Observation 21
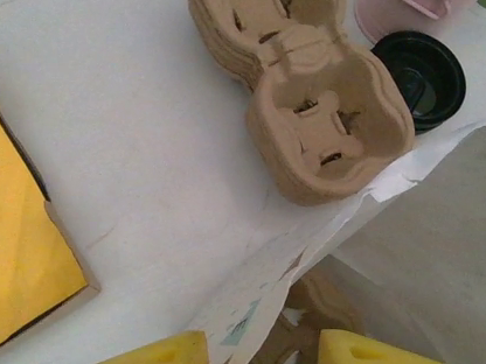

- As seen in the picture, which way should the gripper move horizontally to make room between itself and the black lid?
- left
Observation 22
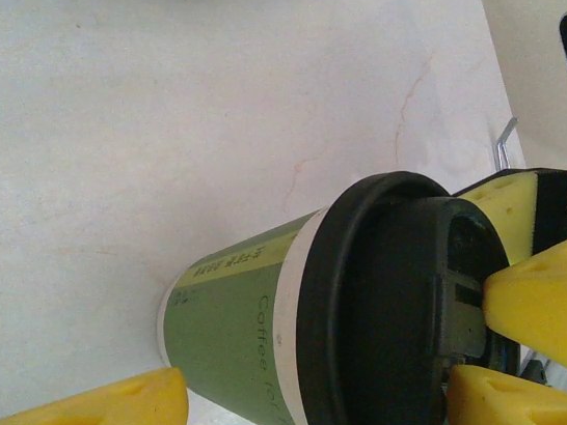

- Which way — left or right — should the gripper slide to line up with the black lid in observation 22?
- right
